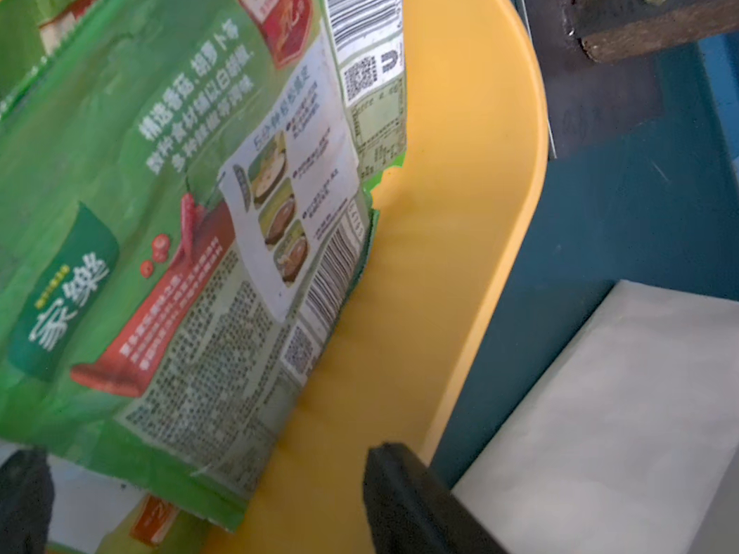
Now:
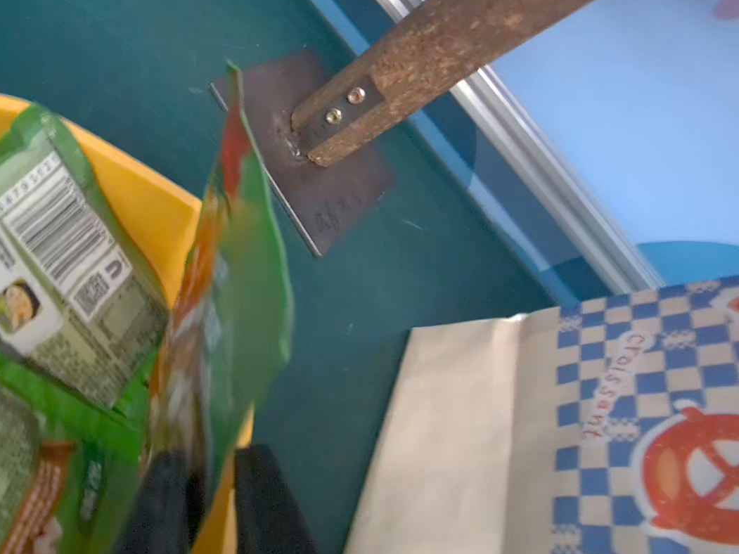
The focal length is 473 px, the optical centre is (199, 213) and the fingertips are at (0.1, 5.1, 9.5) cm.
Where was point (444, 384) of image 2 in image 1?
[655, 347]
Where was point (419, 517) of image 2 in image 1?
[588, 456]
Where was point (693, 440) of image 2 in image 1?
out of view
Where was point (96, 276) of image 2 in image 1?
[371, 60]
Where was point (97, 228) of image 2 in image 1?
[394, 2]
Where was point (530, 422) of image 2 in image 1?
out of view
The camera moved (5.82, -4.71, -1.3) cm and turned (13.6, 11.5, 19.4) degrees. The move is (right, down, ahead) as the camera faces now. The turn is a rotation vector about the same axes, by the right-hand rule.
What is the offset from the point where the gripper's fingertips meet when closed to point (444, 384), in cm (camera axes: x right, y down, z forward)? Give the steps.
Same point in image 1: (655, 347)
Lens distortion: small
Without the rotation = (655, 347) rotated by (-13.6, -11.5, -19.4) degrees = (551, 310)
Shift in x = 551 - 444 = 107 px
Pixels from centre = 551 - 199 = 352 px
Depth = (focal length * move right - pixels from centre * move ahead) / shift = (473 * 5.82 - 352 * (-1.3)) / 107 = (2752.86 - (-457.6)) / 107 = 3210.46 / 107 = 30.0 cm
Right of the camera ≈ 15.6 cm
Down from the camera ≈ 10.2 cm
Offset = (right, down, depth) - fingertips = (15.6, 10.2, 30.0) - (0.1, 5.1, 9.5) = (15.5, 5.1, 20.5) cm
Between the fingers? no
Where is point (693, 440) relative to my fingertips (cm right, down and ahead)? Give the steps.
Same point in image 1: out of view, so can't triangulate
Depth ≈ 18.5 cm
Right of the camera ≈ 19.4 cm
Down from the camera ≈ 8.4 cm
Offset = (right, down, depth) - fingertips = (19.4, 8.4, 18.5) - (0.1, 5.1, 9.5) = (19.3, 3.3, 9.0) cm
Between the fingers? no
